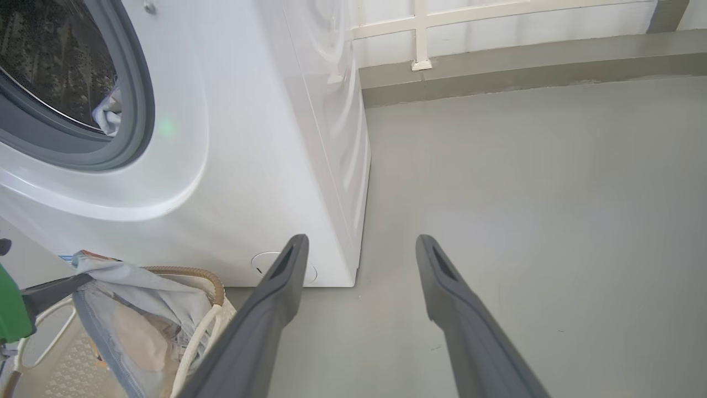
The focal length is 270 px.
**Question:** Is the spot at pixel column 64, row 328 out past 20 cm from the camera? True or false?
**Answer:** true

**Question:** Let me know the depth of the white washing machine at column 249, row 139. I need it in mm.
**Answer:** The camera is 258 mm from the white washing machine at column 249, row 139.

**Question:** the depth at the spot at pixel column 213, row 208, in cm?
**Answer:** The camera is 33.4 cm from the spot at pixel column 213, row 208.

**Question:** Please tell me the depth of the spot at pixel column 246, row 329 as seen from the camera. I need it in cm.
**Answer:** Roughly 6.6 cm from the viewpoint.

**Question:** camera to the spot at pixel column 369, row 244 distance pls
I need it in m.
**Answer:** I'd estimate 0.521 m.

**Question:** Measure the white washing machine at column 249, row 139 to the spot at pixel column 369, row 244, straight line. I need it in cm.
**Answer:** Best guess: 32.8 cm.

